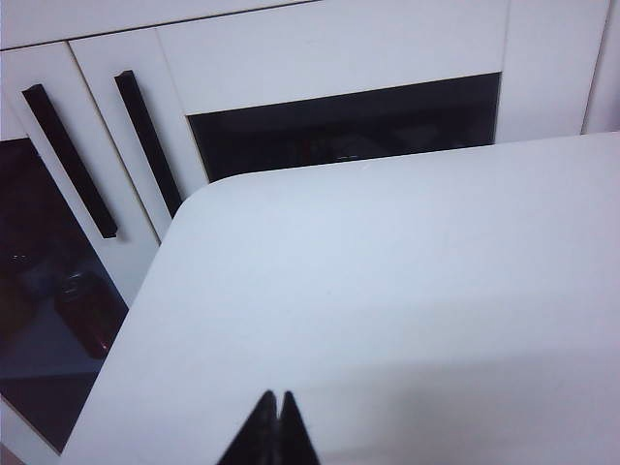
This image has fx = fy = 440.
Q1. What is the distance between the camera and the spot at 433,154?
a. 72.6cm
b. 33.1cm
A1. b

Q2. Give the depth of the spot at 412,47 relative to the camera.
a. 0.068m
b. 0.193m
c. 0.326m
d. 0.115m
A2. c

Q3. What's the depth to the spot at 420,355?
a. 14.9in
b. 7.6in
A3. b

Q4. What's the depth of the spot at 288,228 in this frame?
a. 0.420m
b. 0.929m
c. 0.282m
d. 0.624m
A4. c

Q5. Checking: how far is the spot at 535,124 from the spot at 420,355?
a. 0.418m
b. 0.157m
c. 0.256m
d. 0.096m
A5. c

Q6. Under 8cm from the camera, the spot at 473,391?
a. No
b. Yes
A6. a

